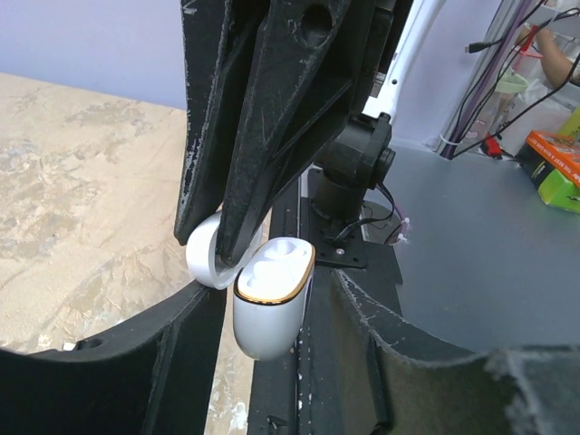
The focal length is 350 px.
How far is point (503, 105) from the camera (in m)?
0.70
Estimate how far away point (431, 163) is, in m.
0.67
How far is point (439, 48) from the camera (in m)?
0.61
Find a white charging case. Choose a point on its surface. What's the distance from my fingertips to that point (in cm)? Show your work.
Where the fingertips would meet: at (276, 278), depth ≈ 14.8 cm
White charging case: at (273, 285), depth ≈ 11.6 cm
Forward = object depth − fingertip depth = 11.6 − 14.8 = -3.2 cm
Right of the fingertips ≈ 0.1 cm
Down from the fingertips ≈ -0.3 cm
Distance = √(forward² + right² + down²) = √((-3.2)² + 0.1² + (-0.3)²) = 3.2 cm
